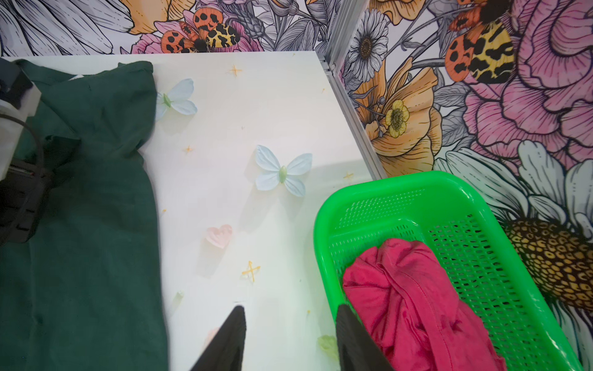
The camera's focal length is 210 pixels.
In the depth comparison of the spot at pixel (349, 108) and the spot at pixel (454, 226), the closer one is the spot at pixel (454, 226).
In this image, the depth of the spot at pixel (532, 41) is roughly 9 inches.
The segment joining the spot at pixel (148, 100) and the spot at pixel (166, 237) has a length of 9 inches.
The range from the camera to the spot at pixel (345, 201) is 10 inches.
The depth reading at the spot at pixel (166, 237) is 11 inches.
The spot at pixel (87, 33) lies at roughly 14 inches from the camera.
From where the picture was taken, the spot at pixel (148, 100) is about 14 inches away.
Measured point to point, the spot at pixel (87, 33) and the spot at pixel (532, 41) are 26 inches apart.
